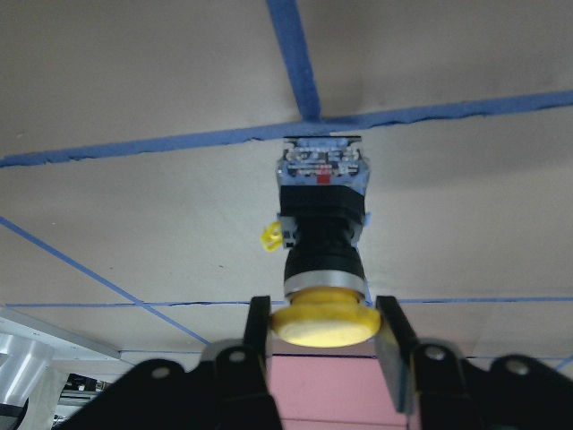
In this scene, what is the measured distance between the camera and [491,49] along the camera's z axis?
14.4 centimetres

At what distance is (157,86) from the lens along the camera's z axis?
0.170 metres

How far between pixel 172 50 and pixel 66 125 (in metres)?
0.076

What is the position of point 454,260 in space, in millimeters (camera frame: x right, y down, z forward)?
(111, 31, 280)

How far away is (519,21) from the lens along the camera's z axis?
135 mm

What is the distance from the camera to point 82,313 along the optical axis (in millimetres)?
471

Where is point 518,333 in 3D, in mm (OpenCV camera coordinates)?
(221, 116, 400)

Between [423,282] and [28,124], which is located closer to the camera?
[28,124]

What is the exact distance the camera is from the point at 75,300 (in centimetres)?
43.1

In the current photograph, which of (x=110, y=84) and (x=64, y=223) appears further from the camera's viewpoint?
(x=64, y=223)

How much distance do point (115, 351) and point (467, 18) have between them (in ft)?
2.159

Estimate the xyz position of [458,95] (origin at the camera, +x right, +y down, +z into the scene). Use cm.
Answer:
(6.6, -4.6, 16.1)

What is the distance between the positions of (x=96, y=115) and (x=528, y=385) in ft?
0.625

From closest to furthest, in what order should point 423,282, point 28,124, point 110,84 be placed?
point 110,84
point 28,124
point 423,282

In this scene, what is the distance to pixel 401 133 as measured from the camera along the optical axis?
7.15 inches

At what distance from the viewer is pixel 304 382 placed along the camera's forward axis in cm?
60.4

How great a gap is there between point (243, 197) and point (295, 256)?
87mm

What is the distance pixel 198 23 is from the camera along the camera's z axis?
144mm

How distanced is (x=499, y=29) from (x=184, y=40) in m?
0.109

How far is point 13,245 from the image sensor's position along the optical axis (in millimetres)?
319

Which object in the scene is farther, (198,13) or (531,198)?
(531,198)

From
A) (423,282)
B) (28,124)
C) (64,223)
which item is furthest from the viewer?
(423,282)

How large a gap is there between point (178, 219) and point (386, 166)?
0.136m
